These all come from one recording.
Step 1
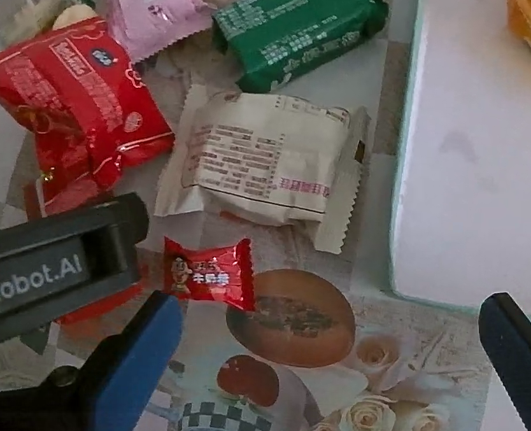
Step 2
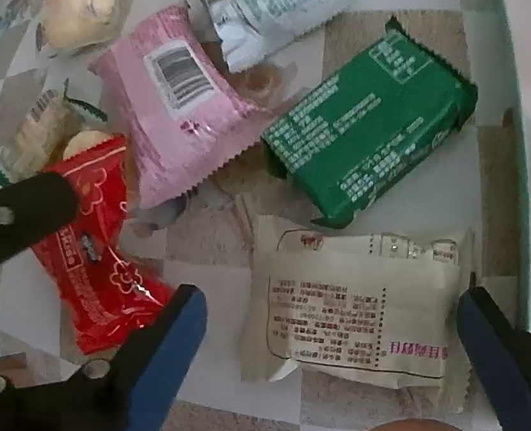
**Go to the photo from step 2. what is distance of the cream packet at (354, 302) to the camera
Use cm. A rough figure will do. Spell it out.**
Thirteen centimetres.

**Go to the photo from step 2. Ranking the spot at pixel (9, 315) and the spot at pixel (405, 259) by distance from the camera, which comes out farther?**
The spot at pixel (9, 315).

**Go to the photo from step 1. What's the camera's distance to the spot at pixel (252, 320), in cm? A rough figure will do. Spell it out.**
Sixteen centimetres.

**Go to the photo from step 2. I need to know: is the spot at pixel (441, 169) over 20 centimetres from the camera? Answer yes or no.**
No.

